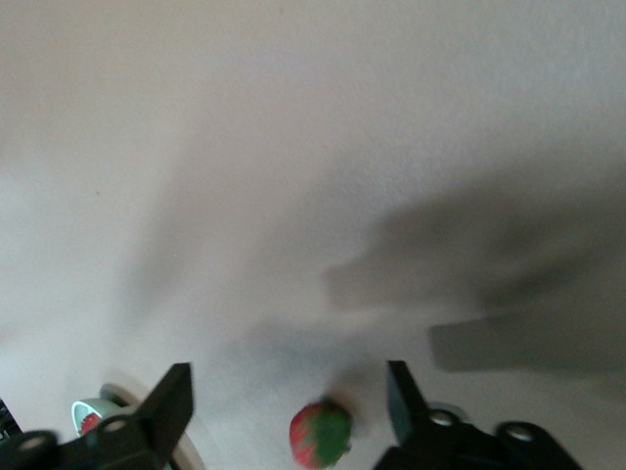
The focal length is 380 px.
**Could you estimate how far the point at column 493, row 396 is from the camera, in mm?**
147 mm

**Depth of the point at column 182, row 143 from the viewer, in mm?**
202 mm

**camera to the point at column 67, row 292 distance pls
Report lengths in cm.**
37.9 cm

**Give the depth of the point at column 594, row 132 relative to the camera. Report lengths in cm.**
10.3 cm

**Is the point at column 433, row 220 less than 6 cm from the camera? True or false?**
false

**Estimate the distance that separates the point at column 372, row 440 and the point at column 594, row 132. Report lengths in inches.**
6.7 in

